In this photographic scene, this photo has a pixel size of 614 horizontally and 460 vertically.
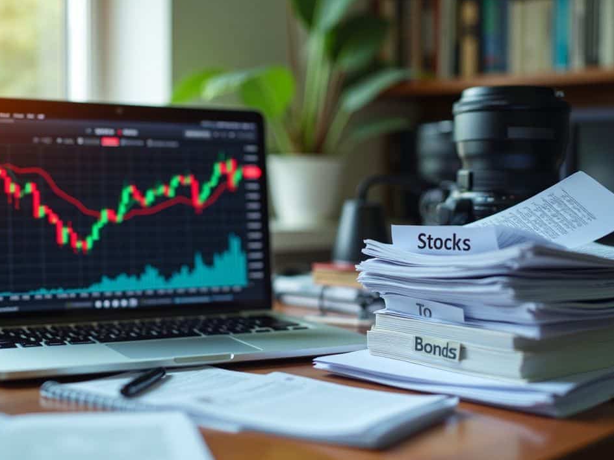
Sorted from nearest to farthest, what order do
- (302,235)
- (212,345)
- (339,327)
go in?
(212,345) → (339,327) → (302,235)

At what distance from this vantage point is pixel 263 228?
114 centimetres

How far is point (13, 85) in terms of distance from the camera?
6.81ft

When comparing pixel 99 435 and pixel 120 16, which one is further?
pixel 120 16

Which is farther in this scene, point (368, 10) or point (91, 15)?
point (368, 10)

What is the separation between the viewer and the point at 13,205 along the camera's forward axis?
982 mm

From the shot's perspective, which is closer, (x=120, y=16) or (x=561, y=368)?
(x=561, y=368)

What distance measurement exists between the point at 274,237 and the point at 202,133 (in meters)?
1.01

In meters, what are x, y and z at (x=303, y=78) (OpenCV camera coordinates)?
(-0.01, -0.45, 2.49)

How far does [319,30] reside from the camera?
2.19m

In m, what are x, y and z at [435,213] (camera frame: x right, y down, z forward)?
(0.16, -0.02, 1.05)

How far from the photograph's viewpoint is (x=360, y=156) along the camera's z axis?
106 inches

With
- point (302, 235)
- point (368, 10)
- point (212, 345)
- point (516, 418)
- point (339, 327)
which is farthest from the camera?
point (368, 10)

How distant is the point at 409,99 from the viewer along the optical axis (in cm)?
284

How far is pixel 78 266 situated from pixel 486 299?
513 millimetres

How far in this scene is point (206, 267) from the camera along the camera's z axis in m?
1.09

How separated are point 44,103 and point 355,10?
5.68ft

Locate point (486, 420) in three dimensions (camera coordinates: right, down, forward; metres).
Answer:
(0.15, 0.16, 0.69)

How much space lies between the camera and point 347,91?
2407 mm

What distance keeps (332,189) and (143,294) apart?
1.31m

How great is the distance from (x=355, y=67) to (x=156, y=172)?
1.40 meters

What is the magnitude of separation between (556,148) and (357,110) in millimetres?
1673

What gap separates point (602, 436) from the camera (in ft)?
2.14
